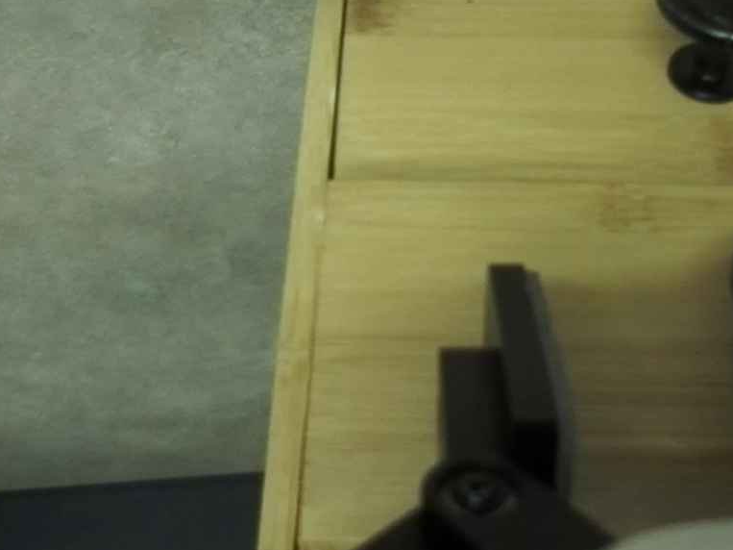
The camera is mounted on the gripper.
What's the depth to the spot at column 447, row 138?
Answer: 20.5 cm
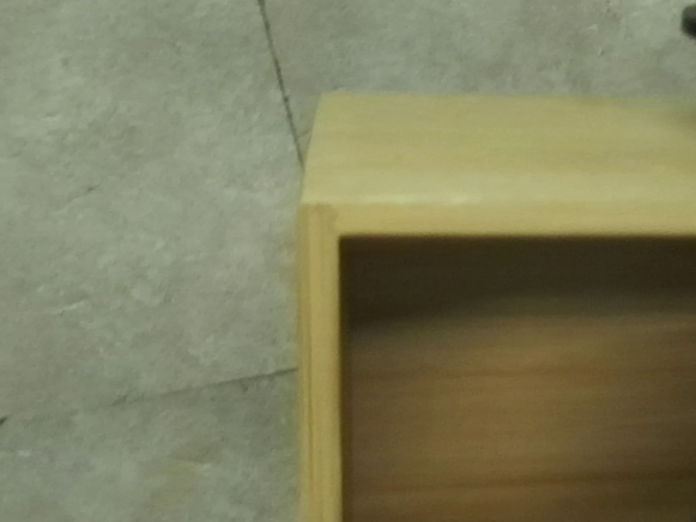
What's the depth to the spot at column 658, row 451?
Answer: 27.8 cm
